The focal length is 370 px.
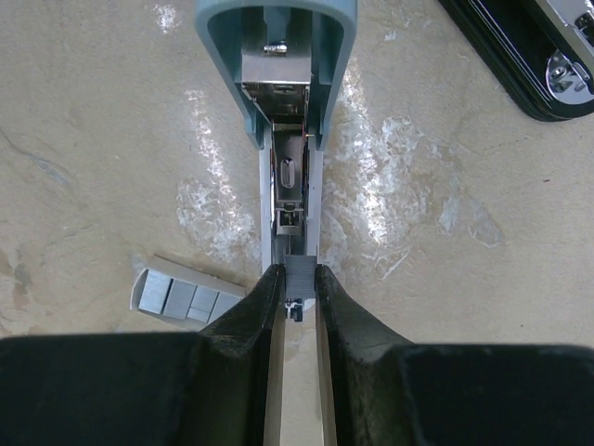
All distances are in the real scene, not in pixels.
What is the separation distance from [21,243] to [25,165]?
0.046 m

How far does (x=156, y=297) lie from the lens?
19.5cm

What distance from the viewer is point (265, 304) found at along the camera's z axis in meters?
0.099

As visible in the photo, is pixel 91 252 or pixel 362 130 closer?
pixel 362 130

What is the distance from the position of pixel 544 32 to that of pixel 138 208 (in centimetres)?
19.8

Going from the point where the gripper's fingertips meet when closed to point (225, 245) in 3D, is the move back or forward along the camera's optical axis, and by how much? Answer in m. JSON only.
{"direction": "forward", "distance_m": 0.047}

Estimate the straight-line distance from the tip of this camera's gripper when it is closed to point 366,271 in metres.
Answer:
0.065

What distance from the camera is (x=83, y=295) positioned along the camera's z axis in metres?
0.209

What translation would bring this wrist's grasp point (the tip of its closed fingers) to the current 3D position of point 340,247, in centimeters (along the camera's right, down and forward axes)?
(2.1, -0.8, 4.8)

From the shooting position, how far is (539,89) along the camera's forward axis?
0.151 metres

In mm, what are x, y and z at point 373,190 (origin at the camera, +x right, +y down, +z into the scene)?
(35, -19, 184)

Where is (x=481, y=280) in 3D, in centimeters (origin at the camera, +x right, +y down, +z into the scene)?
(10.0, 2.9, 20.5)

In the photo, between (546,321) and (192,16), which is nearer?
(192,16)

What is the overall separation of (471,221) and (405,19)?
0.103 meters

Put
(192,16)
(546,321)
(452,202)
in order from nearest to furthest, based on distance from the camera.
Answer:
1. (192,16)
2. (452,202)
3. (546,321)

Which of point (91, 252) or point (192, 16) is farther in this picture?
point (91, 252)

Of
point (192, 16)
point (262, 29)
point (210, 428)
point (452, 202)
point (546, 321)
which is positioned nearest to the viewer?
point (210, 428)

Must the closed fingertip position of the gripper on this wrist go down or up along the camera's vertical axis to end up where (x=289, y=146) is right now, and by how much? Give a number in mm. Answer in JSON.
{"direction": "up", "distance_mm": 45}

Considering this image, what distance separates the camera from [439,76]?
6.41 inches

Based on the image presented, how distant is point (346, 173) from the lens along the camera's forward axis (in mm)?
181

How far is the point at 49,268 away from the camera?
0.202 m

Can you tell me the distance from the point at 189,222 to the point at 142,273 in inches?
1.40

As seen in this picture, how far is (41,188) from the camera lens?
0.184 metres

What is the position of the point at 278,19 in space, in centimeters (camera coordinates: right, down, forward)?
(-0.4, -3.6, 6.2)

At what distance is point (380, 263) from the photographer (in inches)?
7.90

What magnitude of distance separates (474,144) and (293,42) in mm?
138

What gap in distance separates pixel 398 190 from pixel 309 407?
15.8 cm
